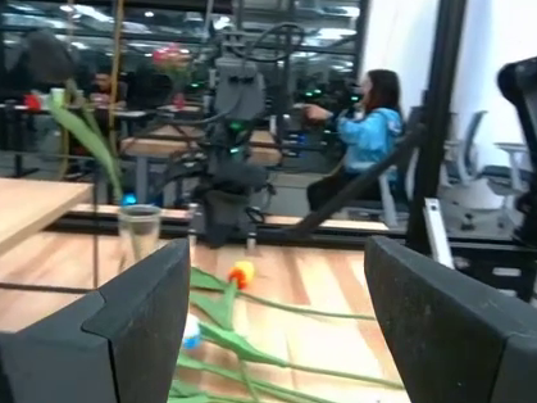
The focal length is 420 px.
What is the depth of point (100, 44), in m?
4.704
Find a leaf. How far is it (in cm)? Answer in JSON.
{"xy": [219, 335], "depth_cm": 42.0}
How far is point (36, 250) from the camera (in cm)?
66.9
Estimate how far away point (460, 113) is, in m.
4.064
